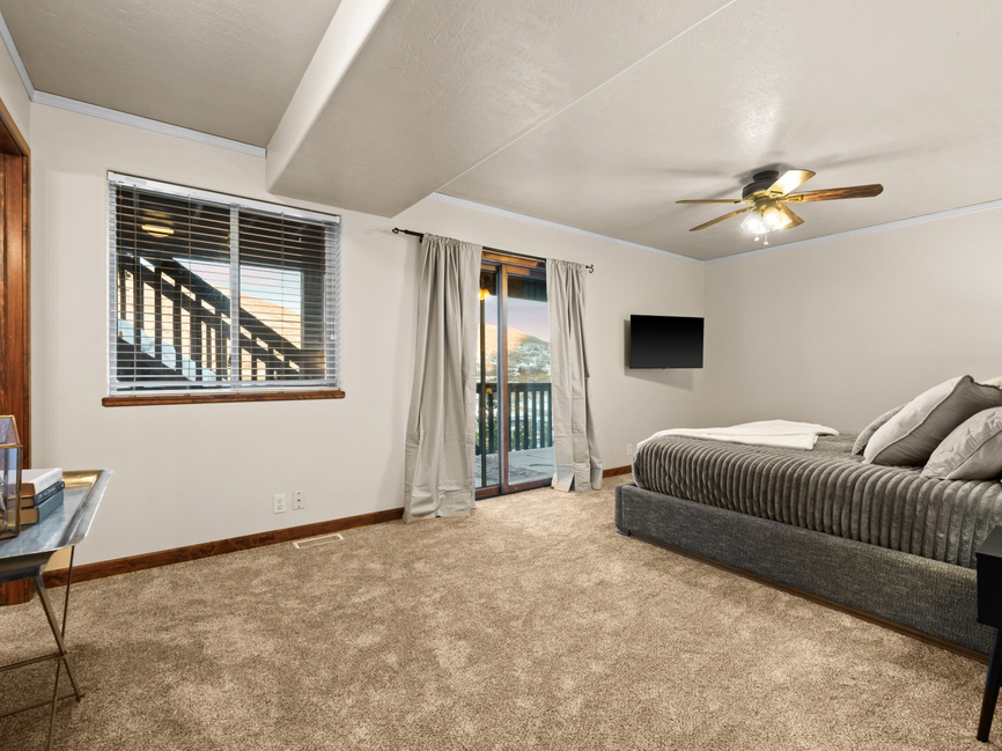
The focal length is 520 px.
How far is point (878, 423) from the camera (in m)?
2.850
